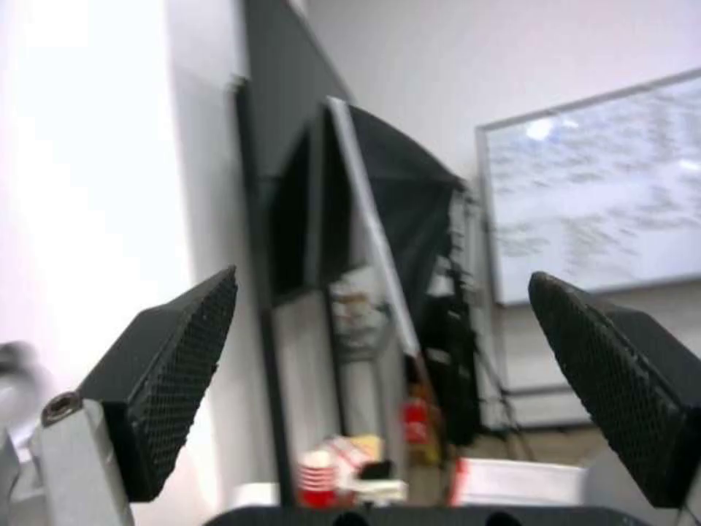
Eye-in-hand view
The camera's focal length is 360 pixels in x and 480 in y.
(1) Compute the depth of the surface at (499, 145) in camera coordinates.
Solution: Roughly 2.41 metres
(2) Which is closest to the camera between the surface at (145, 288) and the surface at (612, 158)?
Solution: The surface at (145, 288)
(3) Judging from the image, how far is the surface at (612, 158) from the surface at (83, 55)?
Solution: Roughly 2.87 metres
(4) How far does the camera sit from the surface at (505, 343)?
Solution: Roughly 2.58 metres
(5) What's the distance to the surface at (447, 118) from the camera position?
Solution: Roughly 2.40 metres
